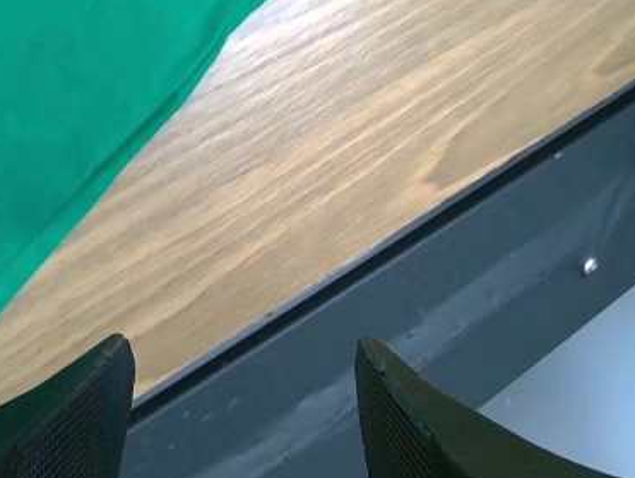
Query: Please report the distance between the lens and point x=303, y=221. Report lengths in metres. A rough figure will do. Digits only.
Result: 0.26
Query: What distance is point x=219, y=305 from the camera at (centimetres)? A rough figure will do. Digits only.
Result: 25
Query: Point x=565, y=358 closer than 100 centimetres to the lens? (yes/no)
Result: Yes.
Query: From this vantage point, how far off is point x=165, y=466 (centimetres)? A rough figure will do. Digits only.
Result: 26
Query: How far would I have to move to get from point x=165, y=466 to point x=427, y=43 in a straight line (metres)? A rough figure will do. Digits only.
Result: 0.20
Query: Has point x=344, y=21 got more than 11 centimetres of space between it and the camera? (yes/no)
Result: Yes.
